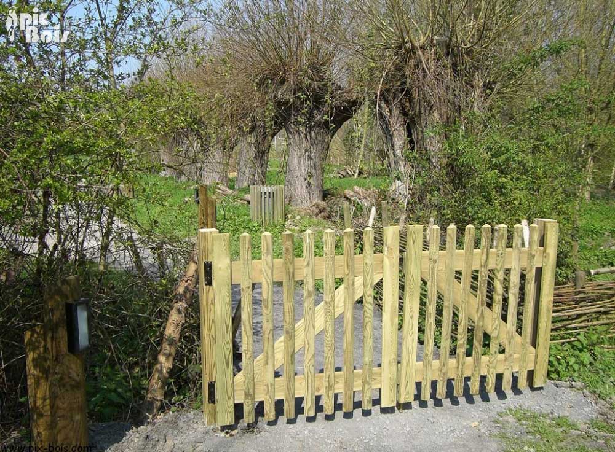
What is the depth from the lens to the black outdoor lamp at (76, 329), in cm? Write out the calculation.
Edges: (77, 300), (78, 353)
Real size across the line of sight ~ 27.5 cm
Size in pixels = sqrt((78 - 77)**2 + (353 - 300)**2) = 53 px
Focal length ~ 500 px
Distance = focal length * real size / size in pixels = 500 * 27.5 / 53 = 259.4 cm
